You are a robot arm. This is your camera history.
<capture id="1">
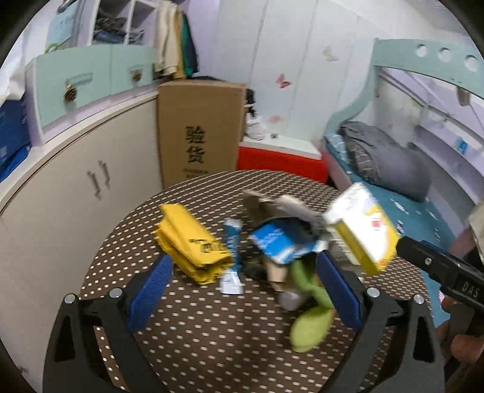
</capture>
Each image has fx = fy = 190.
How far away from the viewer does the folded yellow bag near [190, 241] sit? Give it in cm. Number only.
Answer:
17.6
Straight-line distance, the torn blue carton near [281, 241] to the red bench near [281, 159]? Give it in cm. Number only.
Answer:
124.3
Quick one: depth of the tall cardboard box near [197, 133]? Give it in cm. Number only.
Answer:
90.9
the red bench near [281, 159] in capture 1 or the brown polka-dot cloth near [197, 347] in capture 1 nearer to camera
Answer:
brown polka-dot cloth
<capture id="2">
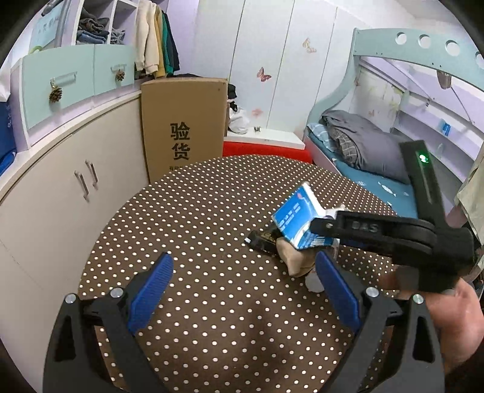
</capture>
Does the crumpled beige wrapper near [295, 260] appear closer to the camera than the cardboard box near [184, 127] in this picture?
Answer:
Yes.
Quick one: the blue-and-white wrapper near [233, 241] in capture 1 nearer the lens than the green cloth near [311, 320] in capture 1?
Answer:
No.
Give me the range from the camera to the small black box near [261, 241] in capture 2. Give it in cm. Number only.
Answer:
20.9
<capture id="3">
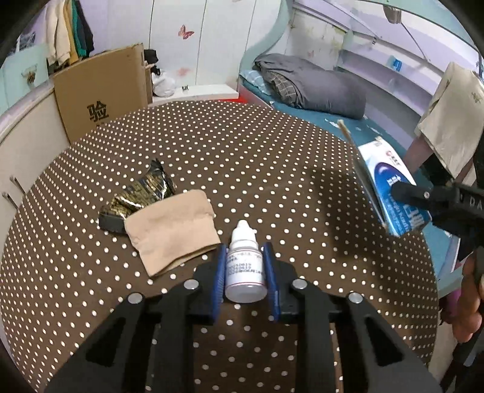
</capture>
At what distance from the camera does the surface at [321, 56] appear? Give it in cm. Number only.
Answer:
140.1
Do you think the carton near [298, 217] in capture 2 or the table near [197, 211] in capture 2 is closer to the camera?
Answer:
carton
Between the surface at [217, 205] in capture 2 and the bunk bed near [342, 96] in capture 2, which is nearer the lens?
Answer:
surface at [217, 205] in capture 2
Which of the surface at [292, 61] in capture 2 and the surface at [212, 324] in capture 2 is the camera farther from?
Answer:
surface at [292, 61] in capture 2
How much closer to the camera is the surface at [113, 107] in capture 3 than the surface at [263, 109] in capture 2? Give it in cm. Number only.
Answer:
87.1
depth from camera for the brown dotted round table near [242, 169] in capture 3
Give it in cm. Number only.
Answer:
19.2
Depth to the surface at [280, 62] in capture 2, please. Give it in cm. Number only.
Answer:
121.9
